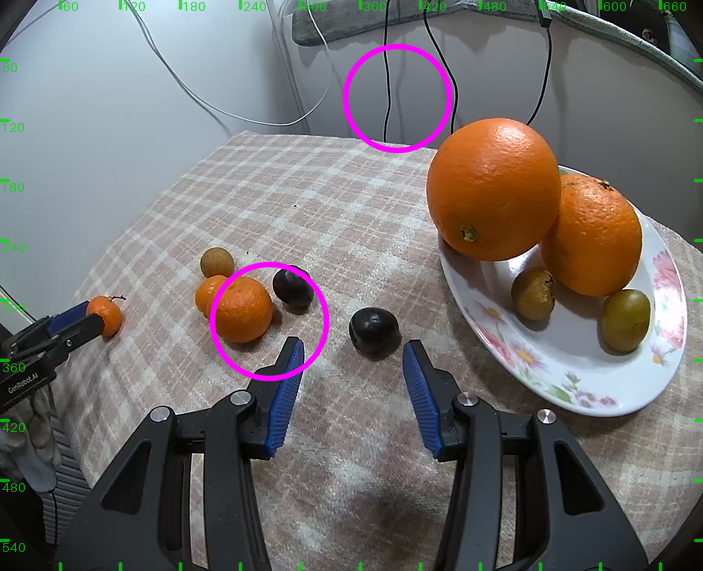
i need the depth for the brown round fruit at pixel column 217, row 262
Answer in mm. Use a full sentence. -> The estimated depth of the brown round fruit at pixel column 217, row 262 from the camera is 179 mm.
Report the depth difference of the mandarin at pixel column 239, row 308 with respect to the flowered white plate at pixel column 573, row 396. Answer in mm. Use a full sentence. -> Along the optical axis, the mandarin at pixel column 239, row 308 is offset behind the flowered white plate at pixel column 573, row 396 by 59 mm.
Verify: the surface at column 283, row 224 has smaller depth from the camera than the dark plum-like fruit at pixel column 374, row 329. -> No.
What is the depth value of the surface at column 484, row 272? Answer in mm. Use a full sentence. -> The z-distance from the camera to the surface at column 484, row 272 is 134 mm.
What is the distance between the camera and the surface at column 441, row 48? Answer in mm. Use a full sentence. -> As far as I can tell, the surface at column 441, row 48 is 276 mm from the camera.
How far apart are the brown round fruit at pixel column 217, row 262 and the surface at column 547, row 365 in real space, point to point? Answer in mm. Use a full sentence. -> The distance separating the brown round fruit at pixel column 217, row 262 and the surface at column 547, row 365 is roughly 204 mm.
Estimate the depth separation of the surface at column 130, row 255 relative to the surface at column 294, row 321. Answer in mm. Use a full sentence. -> The front-to-back separation from the surface at column 294, row 321 back to the surface at column 130, row 255 is 84 mm.
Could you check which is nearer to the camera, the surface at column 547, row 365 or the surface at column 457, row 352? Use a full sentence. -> In this photo, of the surface at column 547, row 365 and the surface at column 457, row 352, the one closer to the camera is the surface at column 547, row 365.
